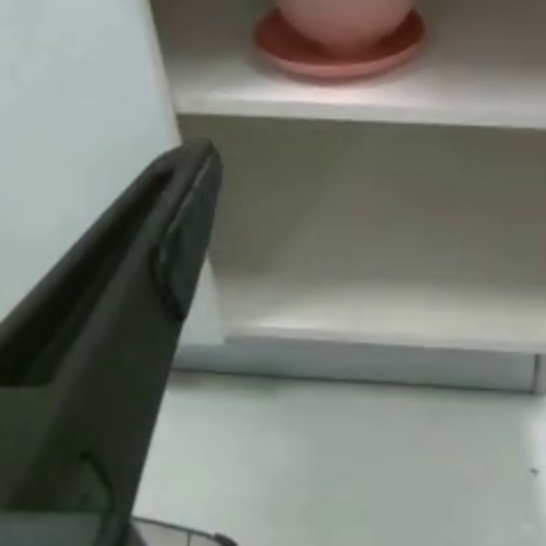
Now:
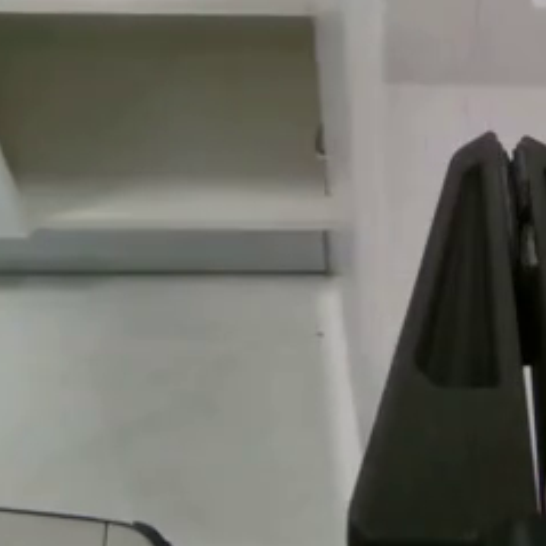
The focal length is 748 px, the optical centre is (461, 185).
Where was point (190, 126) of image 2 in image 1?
[386, 220]
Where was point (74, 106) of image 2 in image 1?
[260, 189]
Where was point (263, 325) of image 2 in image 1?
[471, 457]
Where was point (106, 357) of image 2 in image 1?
[302, 486]
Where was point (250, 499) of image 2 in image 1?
out of view
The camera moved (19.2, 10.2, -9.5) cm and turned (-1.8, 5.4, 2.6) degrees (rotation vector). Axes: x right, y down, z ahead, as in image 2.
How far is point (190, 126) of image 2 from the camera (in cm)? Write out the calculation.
Same point in image 1: (386, 220)
Lens distortion: small
Corrected for the turn = (386, 220) rotated by (1.8, -5.4, -2.6) degrees = (315, 202)
Shift in x = 315 - 190 = 125 px
Pixels from centre = 315 - 461 = -146 px
Depth = (focal length × move right - pixels from centre × move ahead) / shift = (748 × 19.2 - (-146) × (-9.5)) / 125 = (14361.6 - 1387) / 125 = 12974.6 / 125 = 103.8 cm
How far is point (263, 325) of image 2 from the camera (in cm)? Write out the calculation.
Same point in image 1: (471, 457)
Lens distortion: small
Corrected for the turn = (471, 457) rotated by (1.8, -5.4, -2.6) degrees = (412, 432)
Shift in x = 412 - 263 = 149 px
Pixels from centre = 412 - 461 = -49 px
Depth = (focal length × move right - pixels from centre × move ahead) / shift = (748 × 19.2 - (-49) × (-9.5)) / 149 = (14361.6 - 465.5) / 149 = 13896.1 / 149 = 93.3 cm
